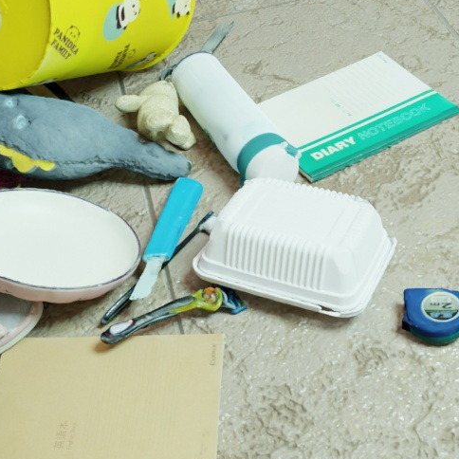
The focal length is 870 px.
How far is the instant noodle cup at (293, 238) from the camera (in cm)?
83.9
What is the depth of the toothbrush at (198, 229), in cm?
87.4
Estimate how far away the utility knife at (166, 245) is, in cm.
88.5
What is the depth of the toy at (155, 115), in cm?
99.3
